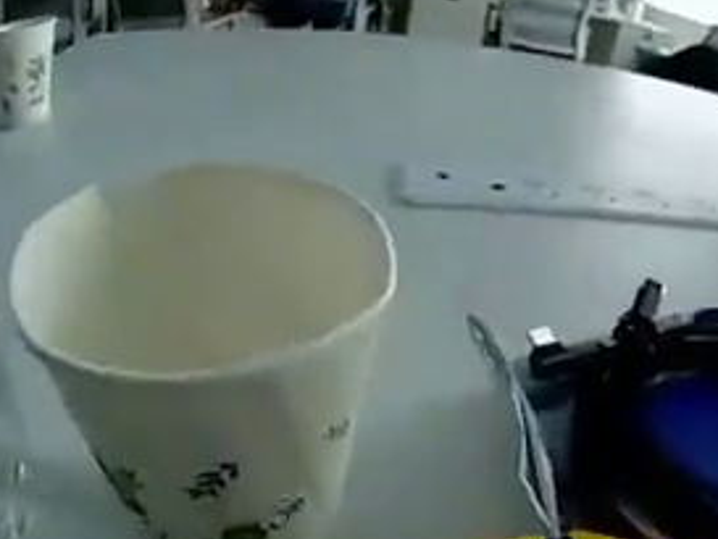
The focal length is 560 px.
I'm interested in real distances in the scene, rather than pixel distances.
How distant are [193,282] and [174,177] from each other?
24 mm

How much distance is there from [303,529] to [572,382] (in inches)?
3.71

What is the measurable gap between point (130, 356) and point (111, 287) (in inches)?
0.68

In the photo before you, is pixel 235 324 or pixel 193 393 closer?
pixel 193 393

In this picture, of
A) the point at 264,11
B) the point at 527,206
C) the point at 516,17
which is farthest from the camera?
the point at 516,17

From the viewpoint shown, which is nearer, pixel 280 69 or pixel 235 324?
pixel 235 324

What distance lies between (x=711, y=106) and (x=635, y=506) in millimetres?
794

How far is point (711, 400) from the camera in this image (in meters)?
0.142

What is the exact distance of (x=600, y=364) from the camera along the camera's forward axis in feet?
0.514

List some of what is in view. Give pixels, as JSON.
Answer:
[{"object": "paper cup", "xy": [214, 364]}]

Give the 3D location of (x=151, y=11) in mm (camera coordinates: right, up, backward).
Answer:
(-900, 994, -1960)

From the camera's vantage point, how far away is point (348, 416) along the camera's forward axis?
9.8 cm

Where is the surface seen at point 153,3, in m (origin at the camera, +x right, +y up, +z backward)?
(-0.888, 1.019, -1.942)

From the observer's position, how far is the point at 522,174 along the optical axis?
350 millimetres

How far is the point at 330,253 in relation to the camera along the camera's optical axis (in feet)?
0.369

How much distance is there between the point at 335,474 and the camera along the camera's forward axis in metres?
0.107

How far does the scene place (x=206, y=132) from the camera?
37.8cm

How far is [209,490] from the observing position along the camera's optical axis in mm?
86
